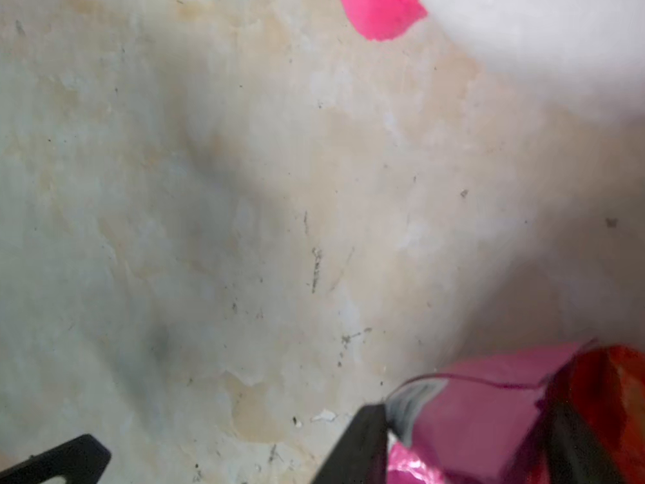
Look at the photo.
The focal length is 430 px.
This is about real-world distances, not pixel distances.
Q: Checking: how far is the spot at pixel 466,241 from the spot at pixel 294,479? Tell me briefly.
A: About 13 cm, straight-line.
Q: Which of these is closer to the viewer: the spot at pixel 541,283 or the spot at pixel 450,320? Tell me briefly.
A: It looks like the spot at pixel 541,283 is nearer.
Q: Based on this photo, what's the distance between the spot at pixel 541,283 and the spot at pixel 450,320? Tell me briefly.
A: Roughly 3 cm in a straight line.
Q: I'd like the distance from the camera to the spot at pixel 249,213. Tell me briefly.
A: That's 19 cm.
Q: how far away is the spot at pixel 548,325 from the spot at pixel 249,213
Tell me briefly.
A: About 12 cm, straight-line.
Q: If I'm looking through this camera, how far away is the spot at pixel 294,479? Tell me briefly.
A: 20 cm.
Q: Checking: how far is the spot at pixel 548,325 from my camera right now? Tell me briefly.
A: The depth is 11 cm.
